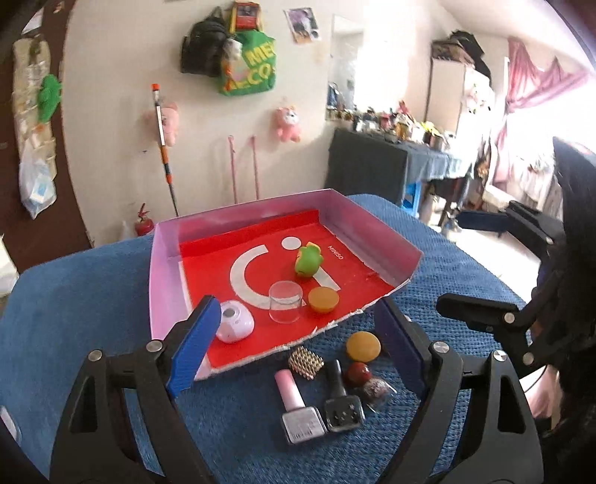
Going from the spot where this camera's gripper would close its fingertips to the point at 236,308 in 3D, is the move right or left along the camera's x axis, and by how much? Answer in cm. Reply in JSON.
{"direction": "left", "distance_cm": 6.4}

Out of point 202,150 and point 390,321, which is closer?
point 390,321

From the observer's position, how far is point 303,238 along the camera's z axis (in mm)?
391

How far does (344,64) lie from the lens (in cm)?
130.4

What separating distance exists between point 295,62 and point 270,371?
1.561 metres

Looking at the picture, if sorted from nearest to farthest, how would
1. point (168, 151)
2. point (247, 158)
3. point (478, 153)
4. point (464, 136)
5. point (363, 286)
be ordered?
point (363, 286), point (168, 151), point (247, 158), point (464, 136), point (478, 153)

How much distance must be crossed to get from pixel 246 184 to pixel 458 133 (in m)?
2.058

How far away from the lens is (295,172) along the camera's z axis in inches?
62.61

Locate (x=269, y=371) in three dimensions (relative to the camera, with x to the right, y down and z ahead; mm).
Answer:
(-26, 133, 201)

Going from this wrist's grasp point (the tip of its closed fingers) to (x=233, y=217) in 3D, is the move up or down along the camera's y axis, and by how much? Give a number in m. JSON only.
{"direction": "up", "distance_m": 0.067}

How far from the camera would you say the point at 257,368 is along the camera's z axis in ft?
0.662

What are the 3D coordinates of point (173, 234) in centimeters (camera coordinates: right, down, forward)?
(-18.5, -0.5, 31.2)

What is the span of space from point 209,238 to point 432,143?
1.816m

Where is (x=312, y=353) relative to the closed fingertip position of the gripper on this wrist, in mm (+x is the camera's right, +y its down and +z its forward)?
(16, 77, 71)

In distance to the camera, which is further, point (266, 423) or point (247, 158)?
point (247, 158)

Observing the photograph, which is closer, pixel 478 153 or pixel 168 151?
pixel 168 151

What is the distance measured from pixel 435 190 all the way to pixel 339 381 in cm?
228.8

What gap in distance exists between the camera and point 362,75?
4.644ft

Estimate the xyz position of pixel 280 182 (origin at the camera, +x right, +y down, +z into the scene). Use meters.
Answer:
(-0.110, -0.382, 1.572)

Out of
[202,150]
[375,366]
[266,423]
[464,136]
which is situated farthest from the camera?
[464,136]

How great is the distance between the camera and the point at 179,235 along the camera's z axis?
0.317 metres

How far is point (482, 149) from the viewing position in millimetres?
1817

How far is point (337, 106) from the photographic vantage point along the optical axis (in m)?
1.484

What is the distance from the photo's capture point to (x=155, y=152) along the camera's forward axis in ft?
3.469

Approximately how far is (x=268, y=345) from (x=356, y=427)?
4.91 inches

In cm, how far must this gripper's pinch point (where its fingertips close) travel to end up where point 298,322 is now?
13.9

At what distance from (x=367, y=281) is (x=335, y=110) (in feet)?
5.104
